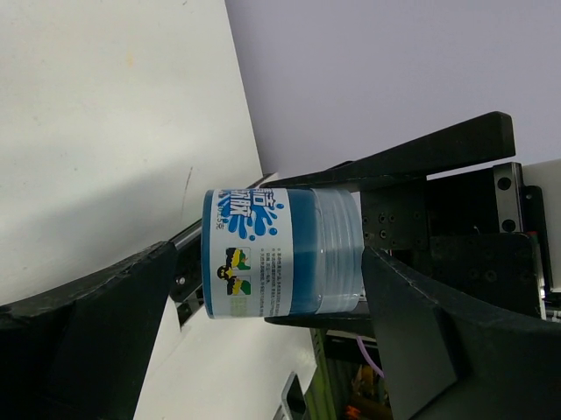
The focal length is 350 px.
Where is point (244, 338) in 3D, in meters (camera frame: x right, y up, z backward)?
(-0.073, -0.249, -0.684)

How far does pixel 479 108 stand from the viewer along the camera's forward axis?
0.58m

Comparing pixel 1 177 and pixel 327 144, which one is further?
pixel 327 144

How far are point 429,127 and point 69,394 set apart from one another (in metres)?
0.67

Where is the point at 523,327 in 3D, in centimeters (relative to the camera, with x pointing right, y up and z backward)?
(4.2, -2.0, -5.8)

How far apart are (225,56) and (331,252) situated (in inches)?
23.39

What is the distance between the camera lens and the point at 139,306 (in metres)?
0.12

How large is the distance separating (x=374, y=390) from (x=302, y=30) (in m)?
4.75

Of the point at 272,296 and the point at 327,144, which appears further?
the point at 327,144

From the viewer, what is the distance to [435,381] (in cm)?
7.8

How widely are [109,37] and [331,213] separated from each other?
1.369 ft

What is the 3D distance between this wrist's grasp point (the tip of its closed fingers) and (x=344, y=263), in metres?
0.03

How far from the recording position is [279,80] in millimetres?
711

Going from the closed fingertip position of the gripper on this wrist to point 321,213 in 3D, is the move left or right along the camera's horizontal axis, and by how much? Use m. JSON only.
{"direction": "right", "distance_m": 0.024}

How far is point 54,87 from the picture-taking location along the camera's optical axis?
364 mm

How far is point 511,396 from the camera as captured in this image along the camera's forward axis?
5.7 cm

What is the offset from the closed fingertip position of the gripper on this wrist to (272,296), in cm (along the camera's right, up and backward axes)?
(0.2, -2.0, -0.2)

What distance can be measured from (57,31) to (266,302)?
39.5 centimetres

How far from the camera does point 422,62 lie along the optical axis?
1.946 ft

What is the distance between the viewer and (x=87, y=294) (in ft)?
0.29

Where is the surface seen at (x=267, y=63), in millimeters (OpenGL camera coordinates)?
(-26, 308, -705)

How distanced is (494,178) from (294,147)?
619 millimetres

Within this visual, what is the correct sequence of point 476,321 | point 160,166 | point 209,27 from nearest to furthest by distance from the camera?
point 476,321, point 160,166, point 209,27

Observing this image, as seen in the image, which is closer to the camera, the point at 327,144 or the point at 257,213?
the point at 257,213

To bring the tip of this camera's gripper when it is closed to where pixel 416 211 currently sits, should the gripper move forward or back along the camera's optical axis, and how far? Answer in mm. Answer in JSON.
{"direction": "forward", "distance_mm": 41}

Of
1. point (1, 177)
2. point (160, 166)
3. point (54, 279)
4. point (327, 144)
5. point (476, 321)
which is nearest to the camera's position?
point (476, 321)

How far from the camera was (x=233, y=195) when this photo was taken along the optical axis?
6.20 inches
